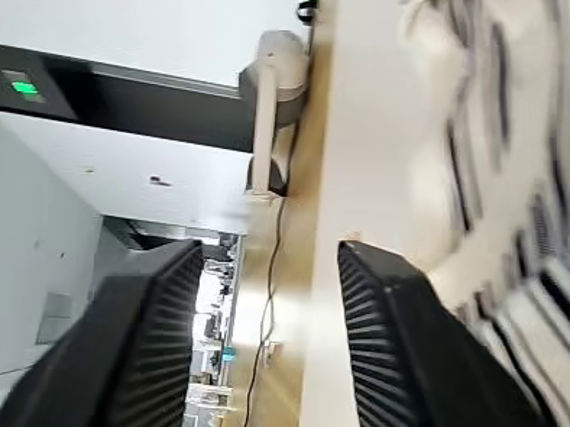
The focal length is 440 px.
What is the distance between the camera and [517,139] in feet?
0.491

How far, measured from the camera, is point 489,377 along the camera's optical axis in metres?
0.061

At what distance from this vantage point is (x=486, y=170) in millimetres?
160

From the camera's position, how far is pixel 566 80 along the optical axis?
0.135 m

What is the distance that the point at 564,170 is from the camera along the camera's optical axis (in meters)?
0.129

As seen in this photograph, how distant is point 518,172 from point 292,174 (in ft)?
1.929

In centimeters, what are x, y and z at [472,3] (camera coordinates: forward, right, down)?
(18.9, 7.9, -8.8)

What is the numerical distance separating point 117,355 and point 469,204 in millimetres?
140

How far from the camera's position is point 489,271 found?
14.8 cm

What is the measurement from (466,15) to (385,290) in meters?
0.165

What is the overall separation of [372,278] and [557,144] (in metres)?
0.093

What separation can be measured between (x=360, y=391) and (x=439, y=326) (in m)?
0.028

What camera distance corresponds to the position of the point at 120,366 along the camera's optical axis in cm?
6.2

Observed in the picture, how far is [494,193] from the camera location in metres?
0.155

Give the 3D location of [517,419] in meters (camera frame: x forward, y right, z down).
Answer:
(0.056, 0.030, 0.026)

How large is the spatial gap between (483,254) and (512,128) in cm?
4.4

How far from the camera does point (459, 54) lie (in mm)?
192

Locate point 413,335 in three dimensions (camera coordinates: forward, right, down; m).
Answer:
(0.065, 0.019, 0.018)
